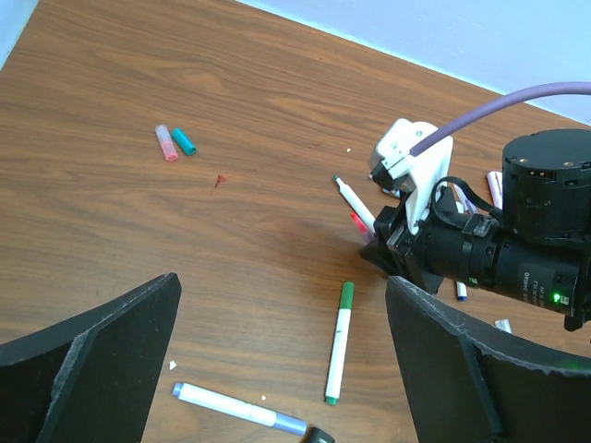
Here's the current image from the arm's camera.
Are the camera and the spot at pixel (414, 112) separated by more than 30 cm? yes
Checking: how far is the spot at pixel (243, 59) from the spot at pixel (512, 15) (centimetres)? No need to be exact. 39 cm
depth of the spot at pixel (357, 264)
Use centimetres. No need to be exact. 41 cm
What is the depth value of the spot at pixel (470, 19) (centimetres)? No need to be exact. 52 cm
